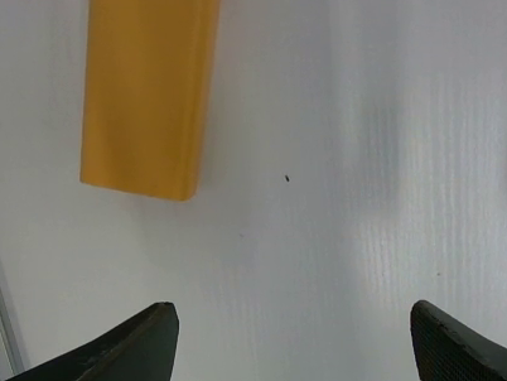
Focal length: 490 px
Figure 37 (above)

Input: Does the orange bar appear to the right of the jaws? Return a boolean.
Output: False
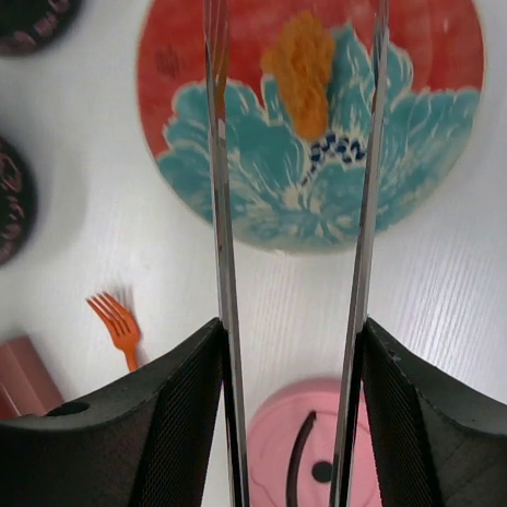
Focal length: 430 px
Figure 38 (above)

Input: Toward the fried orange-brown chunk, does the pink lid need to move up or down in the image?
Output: Up.
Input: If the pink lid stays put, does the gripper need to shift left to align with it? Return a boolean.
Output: True
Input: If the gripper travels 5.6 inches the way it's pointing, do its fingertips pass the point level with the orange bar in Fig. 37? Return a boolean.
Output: True
